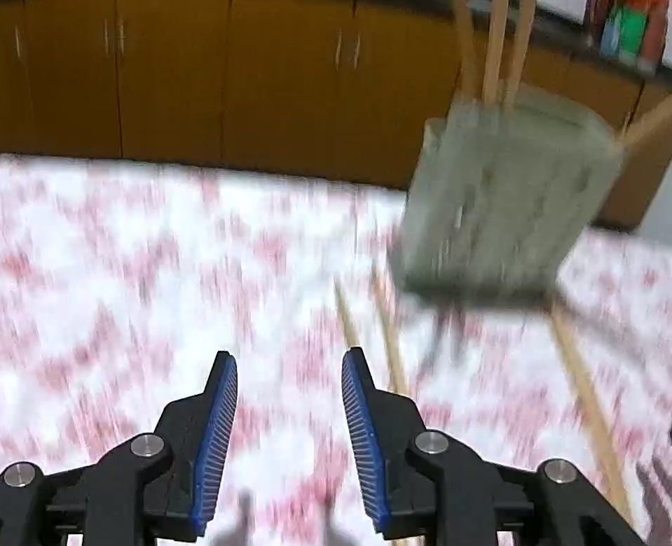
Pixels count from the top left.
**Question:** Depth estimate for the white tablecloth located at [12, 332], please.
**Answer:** ~215 millimeters

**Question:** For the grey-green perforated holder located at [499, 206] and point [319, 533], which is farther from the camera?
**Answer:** the grey-green perforated holder located at [499, 206]

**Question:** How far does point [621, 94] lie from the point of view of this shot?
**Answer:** ~1328 millimeters

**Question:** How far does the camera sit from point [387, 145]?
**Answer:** ~1481 millimeters

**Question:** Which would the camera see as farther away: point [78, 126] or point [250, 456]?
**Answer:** point [78, 126]

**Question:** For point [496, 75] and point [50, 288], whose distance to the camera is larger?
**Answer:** point [50, 288]

